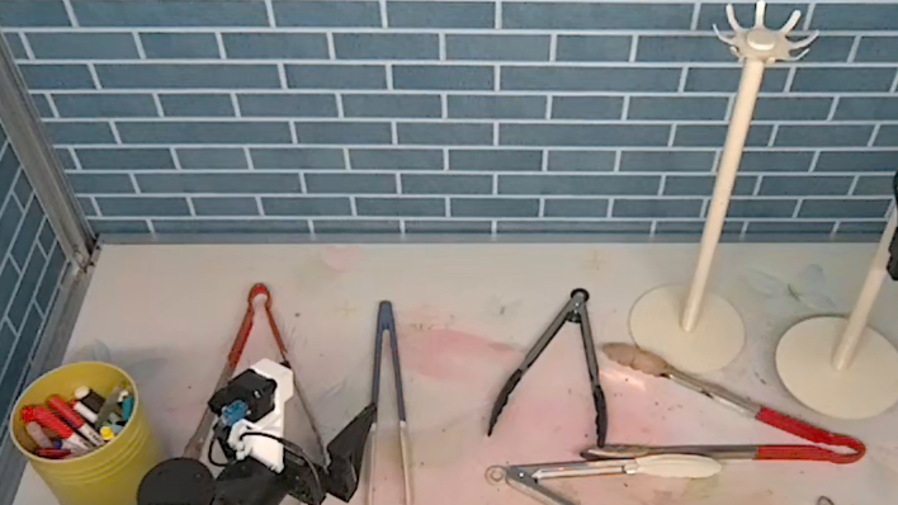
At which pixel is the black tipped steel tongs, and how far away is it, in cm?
(575, 308), 115.5 cm
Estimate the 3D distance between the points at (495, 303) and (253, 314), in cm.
29.8
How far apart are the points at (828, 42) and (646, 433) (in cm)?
48.3
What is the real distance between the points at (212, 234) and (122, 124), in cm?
20.2
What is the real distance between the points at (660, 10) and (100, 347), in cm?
75.7
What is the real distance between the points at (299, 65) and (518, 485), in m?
0.535
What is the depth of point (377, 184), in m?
1.205
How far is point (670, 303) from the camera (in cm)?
115.9
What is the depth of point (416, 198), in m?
1.224
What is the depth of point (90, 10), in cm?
101.5
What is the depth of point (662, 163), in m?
1.173
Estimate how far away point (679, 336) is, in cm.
113.5
